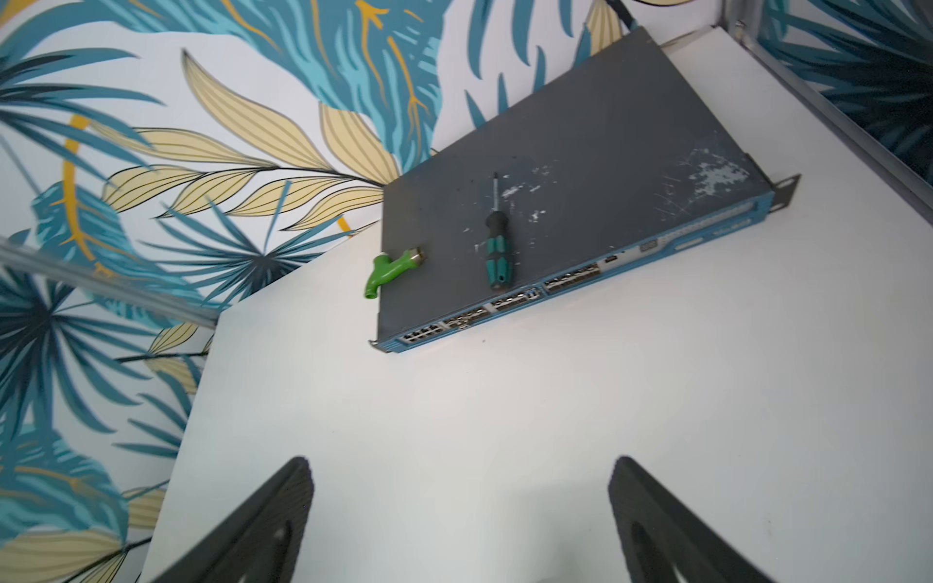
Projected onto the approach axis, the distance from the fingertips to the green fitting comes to 14.3in.
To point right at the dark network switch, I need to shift 5.3in right and 0.1in up.
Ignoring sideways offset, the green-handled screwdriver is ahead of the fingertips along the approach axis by 11.0in.
